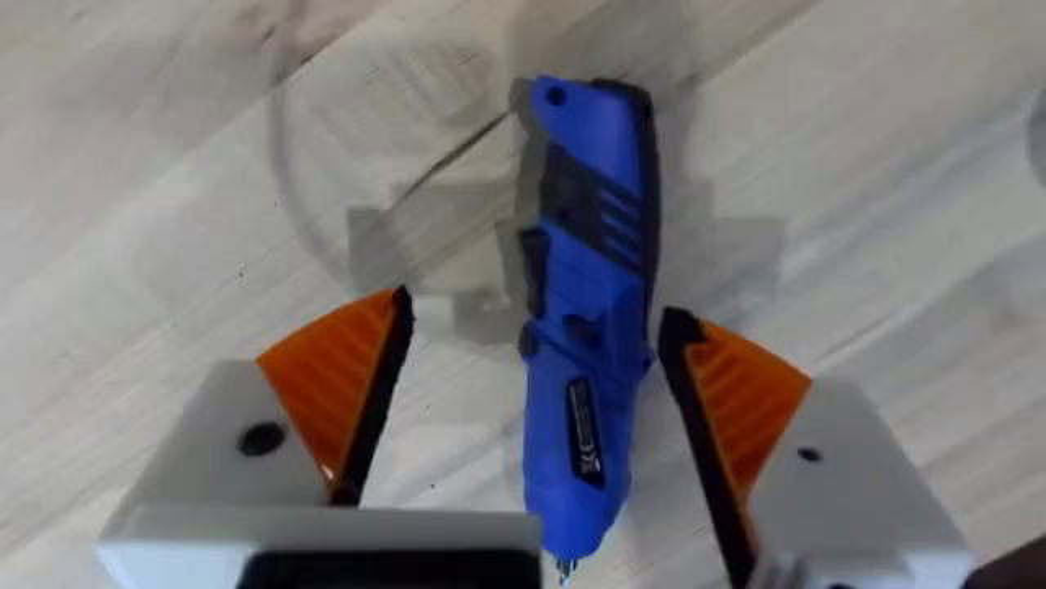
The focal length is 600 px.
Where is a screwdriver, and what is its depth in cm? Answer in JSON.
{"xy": [582, 311], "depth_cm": 22.2}
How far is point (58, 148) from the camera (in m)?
0.23
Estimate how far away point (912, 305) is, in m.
0.27
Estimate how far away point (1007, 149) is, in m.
0.25
